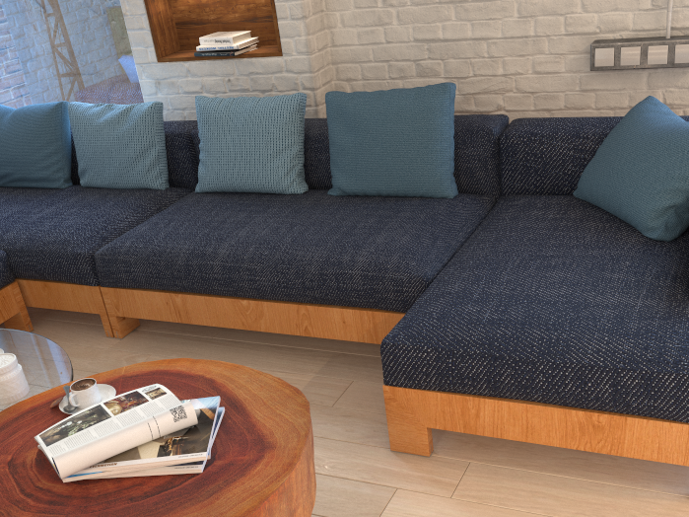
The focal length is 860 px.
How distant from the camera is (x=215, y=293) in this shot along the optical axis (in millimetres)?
3234

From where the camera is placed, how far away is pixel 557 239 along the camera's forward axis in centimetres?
285

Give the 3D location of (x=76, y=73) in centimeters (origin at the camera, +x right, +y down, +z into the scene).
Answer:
(-145, -98, 483)

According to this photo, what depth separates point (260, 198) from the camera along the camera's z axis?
3.65m

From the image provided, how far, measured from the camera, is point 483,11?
12.0ft

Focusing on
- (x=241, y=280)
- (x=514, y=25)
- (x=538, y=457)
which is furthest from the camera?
(x=514, y=25)

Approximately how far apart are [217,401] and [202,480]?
0.25m

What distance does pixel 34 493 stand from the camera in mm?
1851

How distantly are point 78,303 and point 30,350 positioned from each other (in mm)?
990

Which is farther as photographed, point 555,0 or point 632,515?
point 555,0

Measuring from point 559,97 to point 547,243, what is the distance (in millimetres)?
1051

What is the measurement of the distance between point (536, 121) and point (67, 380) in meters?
1.99

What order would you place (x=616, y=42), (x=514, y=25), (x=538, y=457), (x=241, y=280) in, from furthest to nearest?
(x=514, y=25) → (x=616, y=42) → (x=241, y=280) → (x=538, y=457)

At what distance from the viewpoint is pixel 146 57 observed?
14.0ft

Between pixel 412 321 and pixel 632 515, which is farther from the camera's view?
pixel 412 321

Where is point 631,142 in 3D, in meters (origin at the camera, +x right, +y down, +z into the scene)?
(0.96, -0.38, 2.95)

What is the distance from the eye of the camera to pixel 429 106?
10.9 feet

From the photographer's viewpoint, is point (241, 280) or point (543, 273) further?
point (241, 280)

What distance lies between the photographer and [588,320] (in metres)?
2.33

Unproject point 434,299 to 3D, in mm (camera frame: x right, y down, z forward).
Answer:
(270, 125, 2598)

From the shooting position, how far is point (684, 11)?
3.34 meters

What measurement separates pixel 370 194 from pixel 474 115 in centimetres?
51

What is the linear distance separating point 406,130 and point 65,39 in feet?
7.64
